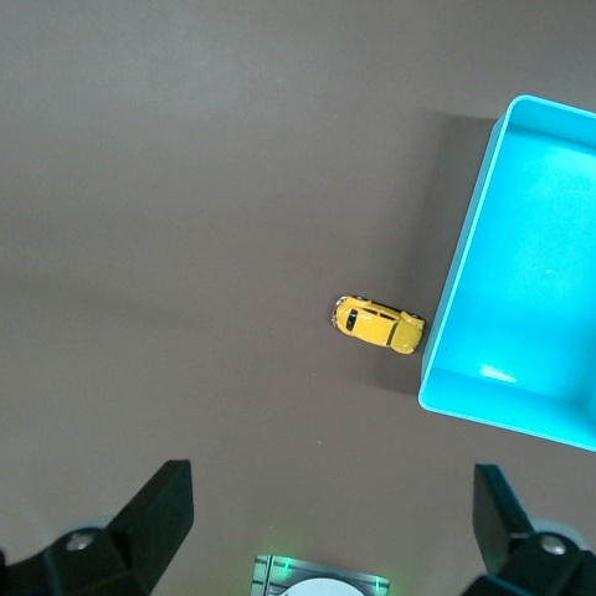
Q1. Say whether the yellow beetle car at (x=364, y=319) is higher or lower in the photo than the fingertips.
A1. Higher.

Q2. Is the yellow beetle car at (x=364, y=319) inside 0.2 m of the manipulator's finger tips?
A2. No.

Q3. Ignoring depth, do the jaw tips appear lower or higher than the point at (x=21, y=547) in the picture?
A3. Higher.

